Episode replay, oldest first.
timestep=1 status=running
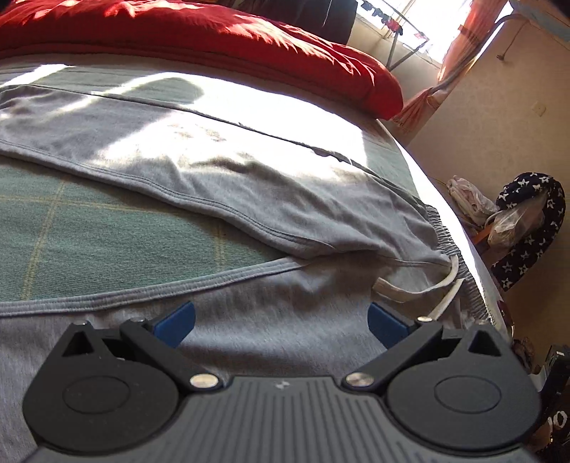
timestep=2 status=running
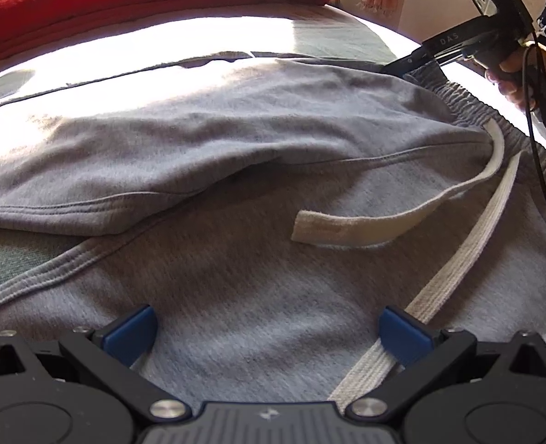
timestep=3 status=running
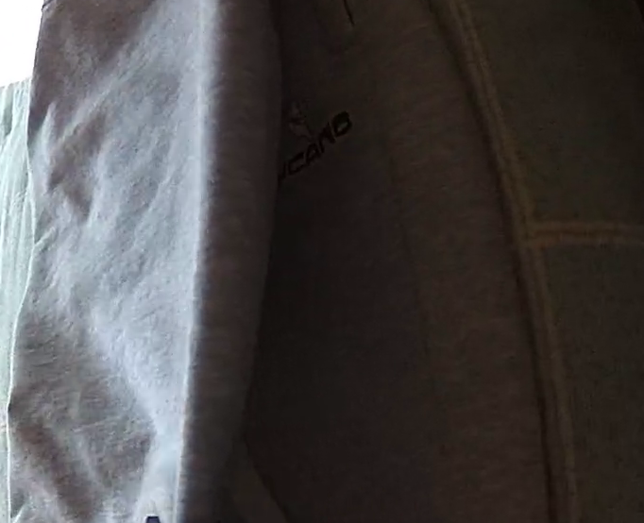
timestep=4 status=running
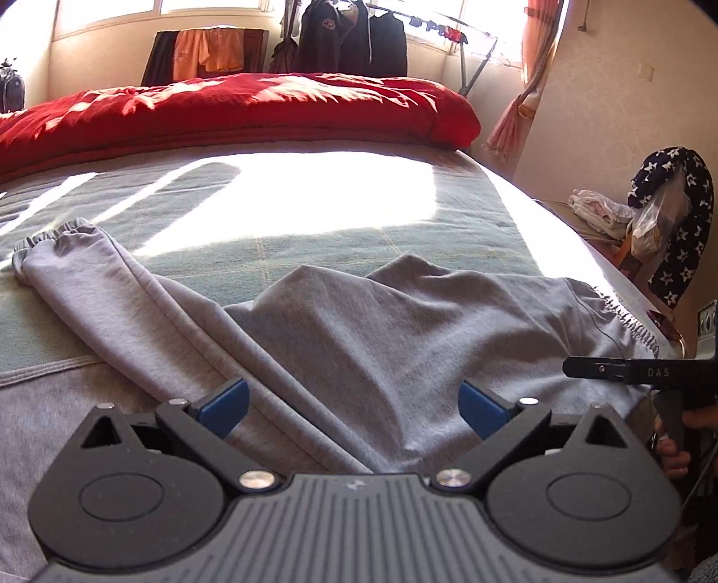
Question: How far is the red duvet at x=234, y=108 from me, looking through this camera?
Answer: approximately 25.2in

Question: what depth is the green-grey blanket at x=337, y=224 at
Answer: approximately 16.9in

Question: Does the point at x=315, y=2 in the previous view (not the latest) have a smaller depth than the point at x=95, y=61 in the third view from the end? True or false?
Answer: true

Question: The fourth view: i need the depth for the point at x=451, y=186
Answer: approximately 26.7in

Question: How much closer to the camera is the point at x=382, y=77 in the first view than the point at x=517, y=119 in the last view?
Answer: 37.0in

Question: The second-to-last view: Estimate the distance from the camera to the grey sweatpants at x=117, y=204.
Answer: approximately 10.3in

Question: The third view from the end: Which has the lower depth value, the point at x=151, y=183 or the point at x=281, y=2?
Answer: the point at x=151, y=183

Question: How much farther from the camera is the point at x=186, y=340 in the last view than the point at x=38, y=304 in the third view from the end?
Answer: 3.7in

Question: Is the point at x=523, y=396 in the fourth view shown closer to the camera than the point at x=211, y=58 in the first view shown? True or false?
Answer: true

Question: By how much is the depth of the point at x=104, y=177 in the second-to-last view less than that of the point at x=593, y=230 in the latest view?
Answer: 32.3in

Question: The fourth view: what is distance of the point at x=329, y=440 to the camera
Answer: approximately 7.3in

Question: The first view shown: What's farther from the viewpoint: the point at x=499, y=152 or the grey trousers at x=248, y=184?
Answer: the point at x=499, y=152

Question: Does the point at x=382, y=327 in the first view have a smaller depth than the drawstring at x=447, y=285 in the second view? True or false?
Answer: true

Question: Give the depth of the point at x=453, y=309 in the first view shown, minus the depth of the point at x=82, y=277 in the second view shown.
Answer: 7.6in

